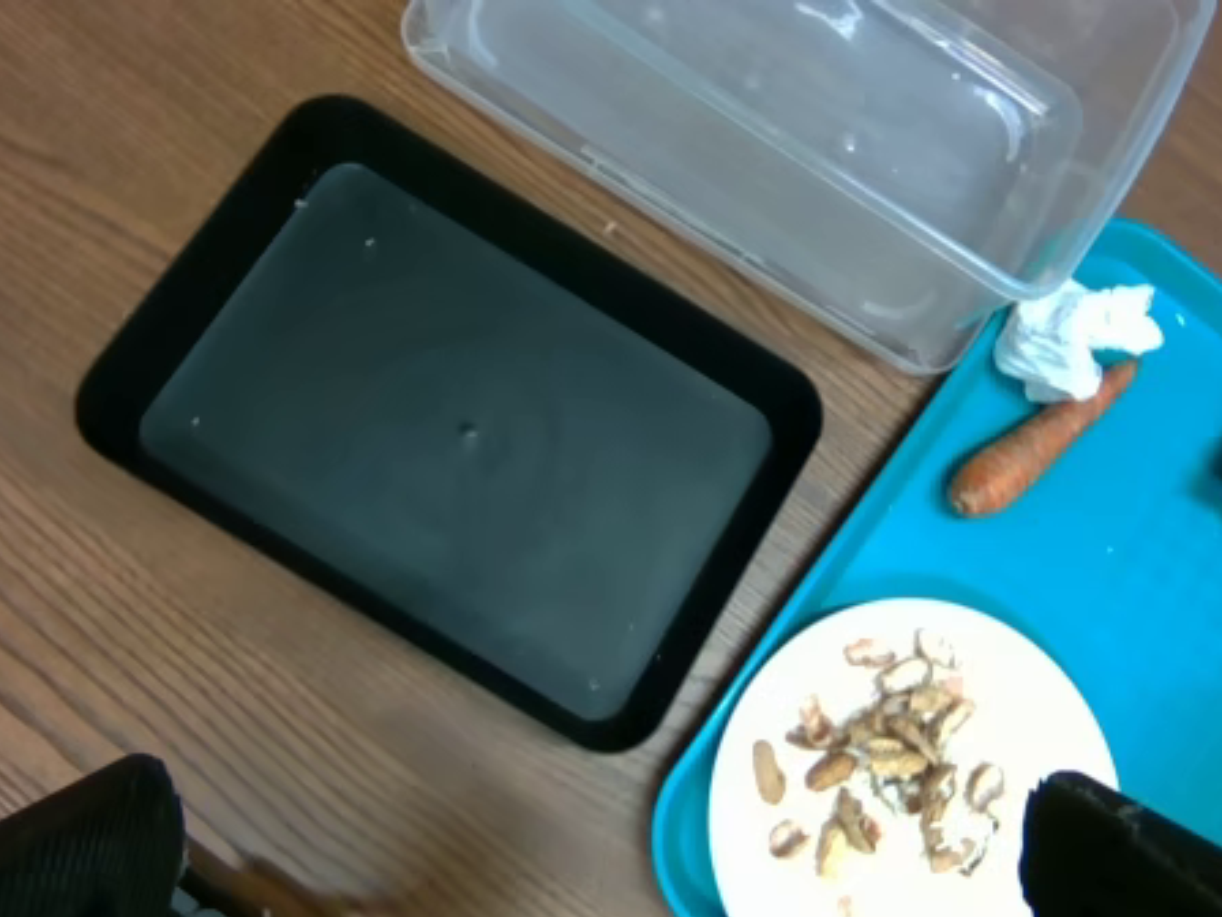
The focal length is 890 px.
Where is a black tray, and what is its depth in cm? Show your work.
Location: (399, 380)
Edges: (185, 251), (732, 581)
Size in the image = sqrt((732 - 185)^2 + (581 - 251)^2) = 639 px
Physical size ≈ 27.5 cm
Distance from the camera = focal length * physical size / size in the image = 890 * 27.5 / 639 = 38.3 cm
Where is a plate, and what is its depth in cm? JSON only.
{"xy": [945, 915], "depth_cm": 38.3}
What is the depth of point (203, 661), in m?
0.370
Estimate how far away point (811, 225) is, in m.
0.395
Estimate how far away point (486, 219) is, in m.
0.409
